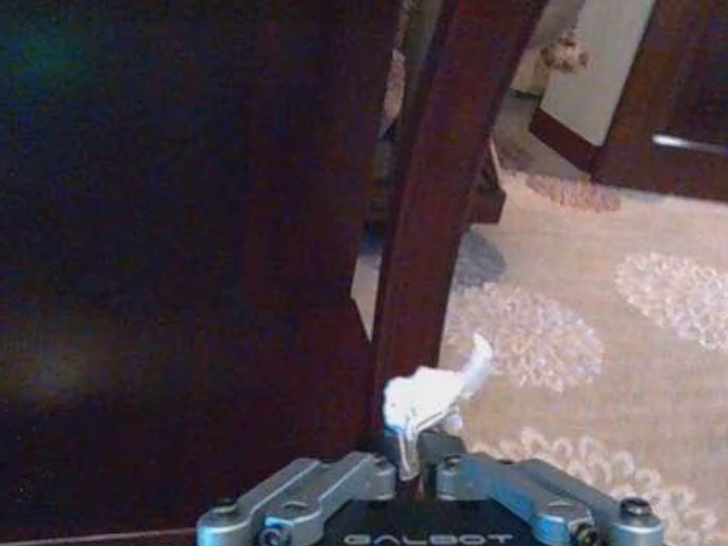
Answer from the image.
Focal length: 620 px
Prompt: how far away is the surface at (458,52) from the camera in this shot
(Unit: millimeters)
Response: 471 mm

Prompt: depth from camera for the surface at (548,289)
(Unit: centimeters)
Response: 134.0 cm

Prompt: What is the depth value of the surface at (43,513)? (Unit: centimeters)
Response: 63.3 cm

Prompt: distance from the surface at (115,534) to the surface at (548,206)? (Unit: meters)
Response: 1.464 m

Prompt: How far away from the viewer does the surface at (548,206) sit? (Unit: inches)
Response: 69.6 in

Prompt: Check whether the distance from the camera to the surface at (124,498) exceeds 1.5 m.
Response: no

